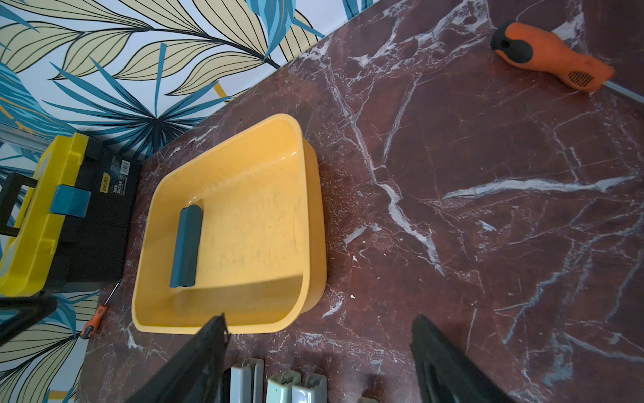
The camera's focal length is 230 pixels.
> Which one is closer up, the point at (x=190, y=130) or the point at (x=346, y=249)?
the point at (x=346, y=249)
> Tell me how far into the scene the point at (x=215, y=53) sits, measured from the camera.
457 mm
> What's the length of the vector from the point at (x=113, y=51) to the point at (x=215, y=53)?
192 mm
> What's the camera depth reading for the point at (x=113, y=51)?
439 mm
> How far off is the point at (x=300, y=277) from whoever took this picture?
305 mm
